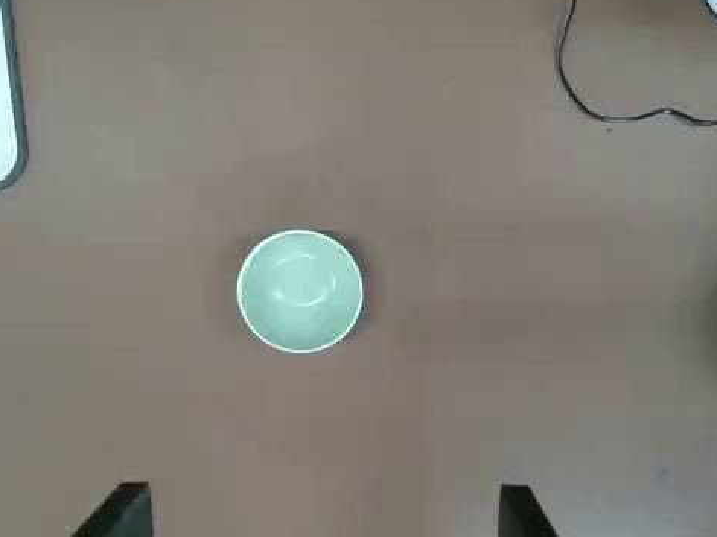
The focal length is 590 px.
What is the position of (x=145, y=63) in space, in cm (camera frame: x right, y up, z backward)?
(-20.7, 19.9, -58.3)

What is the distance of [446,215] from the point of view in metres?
0.615

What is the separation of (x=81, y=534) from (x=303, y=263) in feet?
1.596

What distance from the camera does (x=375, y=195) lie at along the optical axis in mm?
610

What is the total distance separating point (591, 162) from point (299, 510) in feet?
1.619

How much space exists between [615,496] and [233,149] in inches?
22.64

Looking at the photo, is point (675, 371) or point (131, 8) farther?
point (675, 371)

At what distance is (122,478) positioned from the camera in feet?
2.105

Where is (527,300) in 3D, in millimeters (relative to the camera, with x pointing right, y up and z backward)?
(181, -35, -630)

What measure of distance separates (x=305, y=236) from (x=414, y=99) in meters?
0.176

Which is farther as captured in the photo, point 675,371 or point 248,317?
point 675,371

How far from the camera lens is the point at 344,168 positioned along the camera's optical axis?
1.986 ft

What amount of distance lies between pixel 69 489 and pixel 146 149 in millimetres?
383

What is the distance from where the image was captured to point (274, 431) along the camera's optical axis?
0.640 m

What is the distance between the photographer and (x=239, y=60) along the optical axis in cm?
58.7

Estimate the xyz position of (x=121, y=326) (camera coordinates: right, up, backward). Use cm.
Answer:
(-25.0, -6.1, -61.8)

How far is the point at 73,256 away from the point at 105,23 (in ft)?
0.754

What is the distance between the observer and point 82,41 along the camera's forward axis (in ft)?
1.898

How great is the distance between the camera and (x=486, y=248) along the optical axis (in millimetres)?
621

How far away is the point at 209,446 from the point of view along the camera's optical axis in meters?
0.640
